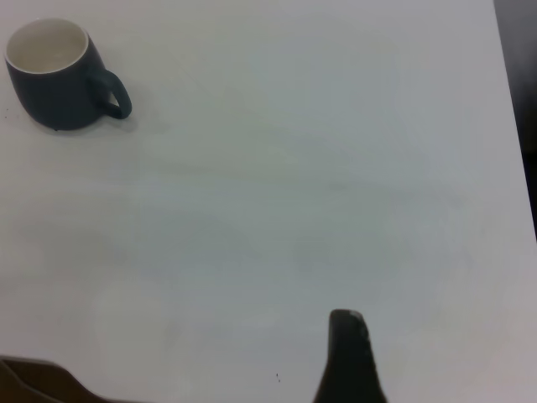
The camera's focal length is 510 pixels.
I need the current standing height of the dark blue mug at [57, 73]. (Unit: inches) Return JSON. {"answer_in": 3.7}
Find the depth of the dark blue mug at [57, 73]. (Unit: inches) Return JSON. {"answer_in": 19.1}
